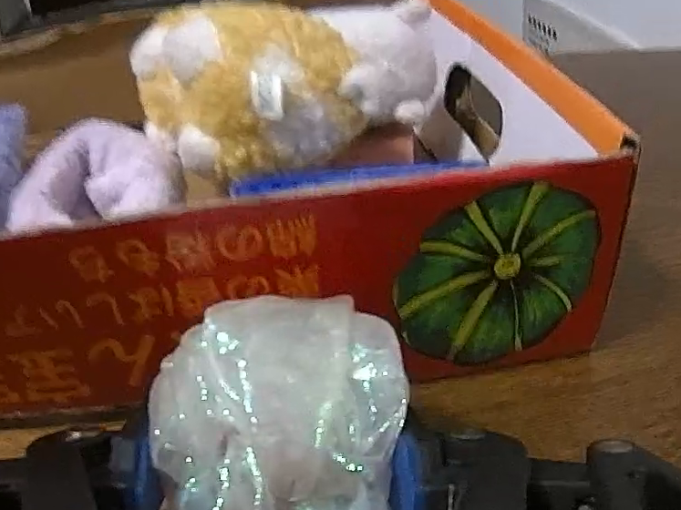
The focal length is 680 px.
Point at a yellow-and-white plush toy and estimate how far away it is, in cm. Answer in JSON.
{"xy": [246, 88], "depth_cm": 17.2}
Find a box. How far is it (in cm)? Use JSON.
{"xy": [58, 323], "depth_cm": 16.7}
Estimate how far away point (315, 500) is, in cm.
10.4
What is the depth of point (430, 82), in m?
0.256
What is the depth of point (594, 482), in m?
0.083
